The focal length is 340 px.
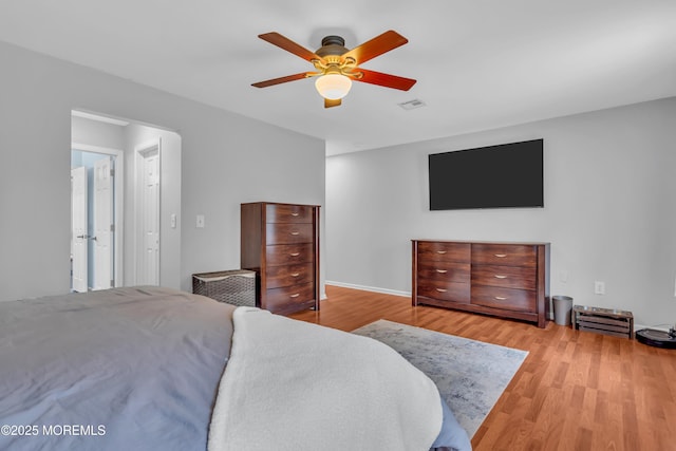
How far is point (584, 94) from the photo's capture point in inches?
122

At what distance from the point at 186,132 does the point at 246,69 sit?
39.9 inches

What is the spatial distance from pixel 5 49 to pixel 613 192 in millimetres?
5185

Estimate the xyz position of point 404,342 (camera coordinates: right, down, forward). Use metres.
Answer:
(0.58, 1.03, 3.01)

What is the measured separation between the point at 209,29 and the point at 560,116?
360cm

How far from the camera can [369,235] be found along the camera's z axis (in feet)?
17.8

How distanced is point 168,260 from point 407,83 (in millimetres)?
2785

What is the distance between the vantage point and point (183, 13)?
1.93m

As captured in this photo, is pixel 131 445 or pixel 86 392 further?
pixel 86 392

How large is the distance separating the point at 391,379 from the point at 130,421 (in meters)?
0.66

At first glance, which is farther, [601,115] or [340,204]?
[340,204]

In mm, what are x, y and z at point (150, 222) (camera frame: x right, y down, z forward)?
(-2108, -36, 3857)

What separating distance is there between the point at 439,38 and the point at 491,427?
90.0 inches

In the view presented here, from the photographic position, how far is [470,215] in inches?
175

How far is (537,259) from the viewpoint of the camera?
3518mm

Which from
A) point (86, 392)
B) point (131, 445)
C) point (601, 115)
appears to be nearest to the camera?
point (131, 445)

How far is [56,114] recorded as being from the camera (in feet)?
8.11

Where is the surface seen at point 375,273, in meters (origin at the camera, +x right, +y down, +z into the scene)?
(0.58, 0.74, 5.32)

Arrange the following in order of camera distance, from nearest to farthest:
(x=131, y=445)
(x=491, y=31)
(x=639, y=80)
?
(x=131, y=445), (x=491, y=31), (x=639, y=80)

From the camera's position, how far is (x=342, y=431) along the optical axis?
2.67 ft

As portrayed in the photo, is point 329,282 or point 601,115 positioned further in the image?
point 329,282

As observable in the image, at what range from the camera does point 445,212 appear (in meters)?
4.65

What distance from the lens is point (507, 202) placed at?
4082 mm
